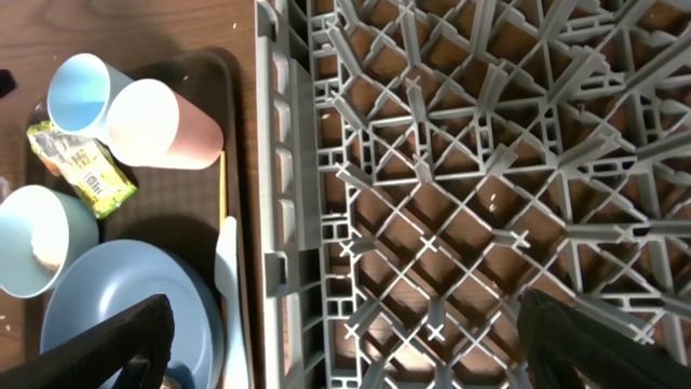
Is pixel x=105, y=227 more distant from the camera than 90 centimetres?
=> No.
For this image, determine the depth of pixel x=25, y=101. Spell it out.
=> Forty-seven centimetres.
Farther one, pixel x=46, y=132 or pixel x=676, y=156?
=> Pixel x=46, y=132.
